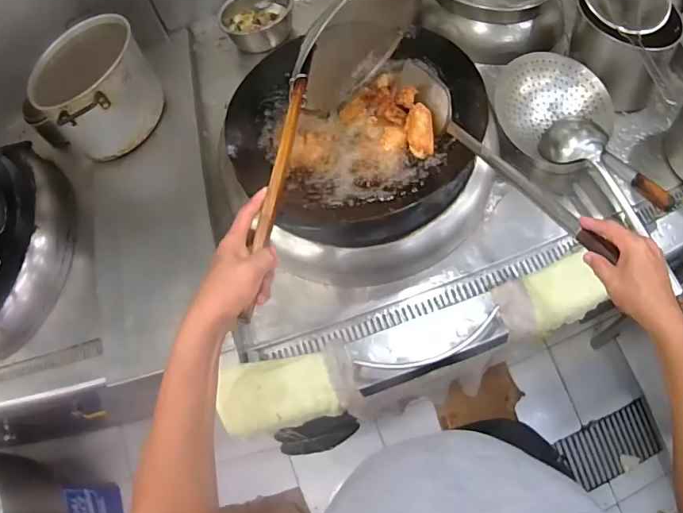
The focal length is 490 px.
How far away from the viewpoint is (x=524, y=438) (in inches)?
22.98

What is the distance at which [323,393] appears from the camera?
0.772 meters

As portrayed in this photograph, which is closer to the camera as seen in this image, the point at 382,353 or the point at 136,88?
the point at 382,353

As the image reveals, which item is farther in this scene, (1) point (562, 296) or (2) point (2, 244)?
(2) point (2, 244)

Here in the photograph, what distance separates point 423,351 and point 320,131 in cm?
40.2

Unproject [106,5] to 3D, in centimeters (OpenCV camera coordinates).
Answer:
(-63.0, -62.4, 103.3)

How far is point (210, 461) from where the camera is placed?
455 mm

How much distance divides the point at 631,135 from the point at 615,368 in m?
0.901

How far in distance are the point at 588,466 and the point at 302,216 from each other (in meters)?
1.322

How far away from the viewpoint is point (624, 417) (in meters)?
1.392

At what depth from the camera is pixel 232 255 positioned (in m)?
0.499

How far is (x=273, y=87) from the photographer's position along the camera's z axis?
0.886 metres

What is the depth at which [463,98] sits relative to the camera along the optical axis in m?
0.776

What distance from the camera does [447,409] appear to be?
1.559 metres

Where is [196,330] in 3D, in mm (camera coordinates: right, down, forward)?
(-142, 74, 458)

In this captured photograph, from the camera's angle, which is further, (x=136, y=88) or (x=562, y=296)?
(x=136, y=88)

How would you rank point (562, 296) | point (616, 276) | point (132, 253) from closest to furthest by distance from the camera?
point (616, 276) → point (562, 296) → point (132, 253)

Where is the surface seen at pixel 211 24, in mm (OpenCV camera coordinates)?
(-392, -662, 1271)

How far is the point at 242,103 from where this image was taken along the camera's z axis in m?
0.837

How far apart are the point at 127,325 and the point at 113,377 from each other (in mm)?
111

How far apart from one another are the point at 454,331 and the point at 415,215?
20.0 cm

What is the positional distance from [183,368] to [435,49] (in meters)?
0.707

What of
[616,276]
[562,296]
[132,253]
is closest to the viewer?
[616,276]
